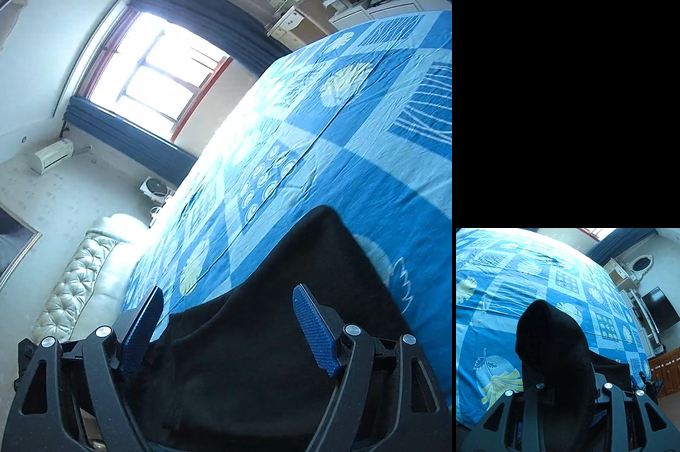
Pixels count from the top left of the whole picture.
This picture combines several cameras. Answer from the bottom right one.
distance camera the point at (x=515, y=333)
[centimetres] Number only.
24.9
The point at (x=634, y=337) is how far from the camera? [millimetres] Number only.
712
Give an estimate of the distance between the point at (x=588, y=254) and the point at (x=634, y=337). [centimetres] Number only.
271.6
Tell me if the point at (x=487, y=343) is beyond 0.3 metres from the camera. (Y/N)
N
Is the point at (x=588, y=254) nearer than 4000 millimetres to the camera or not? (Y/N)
Y
